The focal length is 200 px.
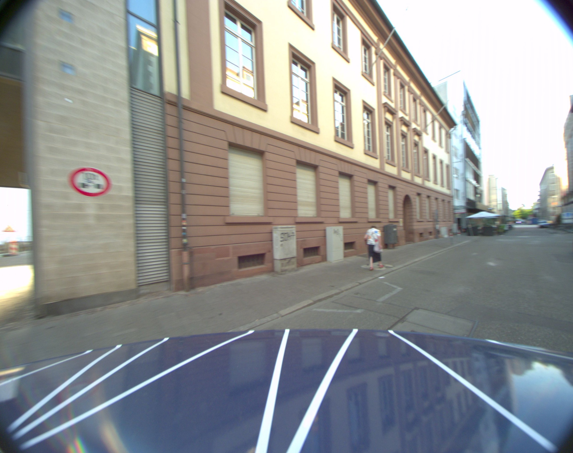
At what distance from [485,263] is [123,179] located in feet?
40.9

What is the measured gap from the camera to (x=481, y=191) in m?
41.6

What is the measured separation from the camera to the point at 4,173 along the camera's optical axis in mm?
8158

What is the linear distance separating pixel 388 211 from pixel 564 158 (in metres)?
55.7

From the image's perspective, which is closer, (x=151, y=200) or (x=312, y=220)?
(x=151, y=200)

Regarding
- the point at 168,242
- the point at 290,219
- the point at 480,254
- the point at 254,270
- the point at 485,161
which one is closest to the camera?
the point at 168,242

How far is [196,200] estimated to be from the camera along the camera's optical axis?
5173 millimetres

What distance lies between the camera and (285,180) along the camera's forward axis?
7.13 metres

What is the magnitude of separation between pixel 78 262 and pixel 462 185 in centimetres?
4343

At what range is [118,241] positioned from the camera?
13.7 ft

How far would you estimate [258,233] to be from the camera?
20.9ft

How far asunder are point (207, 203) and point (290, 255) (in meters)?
3.04

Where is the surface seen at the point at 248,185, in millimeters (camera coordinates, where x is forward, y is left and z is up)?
(6423, 1251, 1366)

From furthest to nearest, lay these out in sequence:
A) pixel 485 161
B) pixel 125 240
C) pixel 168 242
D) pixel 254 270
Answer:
pixel 485 161, pixel 254 270, pixel 168 242, pixel 125 240

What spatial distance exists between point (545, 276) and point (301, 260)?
288 inches

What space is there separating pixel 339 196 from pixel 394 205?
6.31m

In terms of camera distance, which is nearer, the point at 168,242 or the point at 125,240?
the point at 125,240

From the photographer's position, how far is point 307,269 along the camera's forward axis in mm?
7523

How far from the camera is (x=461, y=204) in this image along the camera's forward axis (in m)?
28.4

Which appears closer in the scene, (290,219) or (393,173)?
(290,219)

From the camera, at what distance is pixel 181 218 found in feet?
15.6

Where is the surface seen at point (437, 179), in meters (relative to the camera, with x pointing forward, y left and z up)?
(20.69, -15.38, 5.05)

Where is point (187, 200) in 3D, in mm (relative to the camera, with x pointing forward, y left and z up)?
(5046, 2507, 699)
